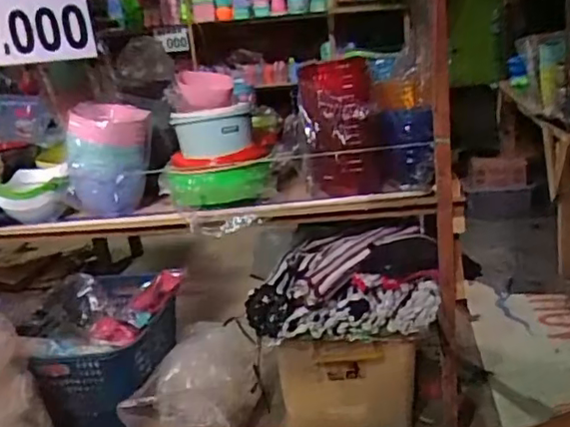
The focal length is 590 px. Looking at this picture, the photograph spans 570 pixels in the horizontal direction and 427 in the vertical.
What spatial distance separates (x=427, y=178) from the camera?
1.284 meters

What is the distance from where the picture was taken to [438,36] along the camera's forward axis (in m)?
1.192

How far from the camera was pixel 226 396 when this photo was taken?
150.7cm

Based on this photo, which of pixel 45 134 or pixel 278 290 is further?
pixel 45 134

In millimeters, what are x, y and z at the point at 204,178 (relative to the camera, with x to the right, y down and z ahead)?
(-174, -77, 1287)

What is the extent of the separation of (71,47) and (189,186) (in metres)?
0.378

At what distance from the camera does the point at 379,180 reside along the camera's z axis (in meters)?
1.306

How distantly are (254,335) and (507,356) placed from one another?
83.4 cm

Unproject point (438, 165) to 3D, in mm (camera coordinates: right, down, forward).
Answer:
(322, -101, 1224)

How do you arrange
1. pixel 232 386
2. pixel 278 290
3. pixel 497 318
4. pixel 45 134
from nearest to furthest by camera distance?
pixel 278 290, pixel 232 386, pixel 45 134, pixel 497 318

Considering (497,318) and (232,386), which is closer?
(232,386)

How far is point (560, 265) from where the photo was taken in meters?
2.271

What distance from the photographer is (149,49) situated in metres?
1.658

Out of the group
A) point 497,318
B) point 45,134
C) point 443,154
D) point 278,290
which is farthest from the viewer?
point 497,318

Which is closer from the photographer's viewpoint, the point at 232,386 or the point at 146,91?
the point at 232,386

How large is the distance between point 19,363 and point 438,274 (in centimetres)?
101.0

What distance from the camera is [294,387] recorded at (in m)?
1.404

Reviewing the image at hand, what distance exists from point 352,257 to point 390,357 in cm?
27.4

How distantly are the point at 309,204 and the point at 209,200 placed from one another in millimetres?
222

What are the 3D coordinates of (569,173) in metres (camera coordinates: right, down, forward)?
(1.053, -0.150, 2.144)

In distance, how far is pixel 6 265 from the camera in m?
2.705

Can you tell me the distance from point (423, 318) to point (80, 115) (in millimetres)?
909

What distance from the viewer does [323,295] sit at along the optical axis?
4.272 ft
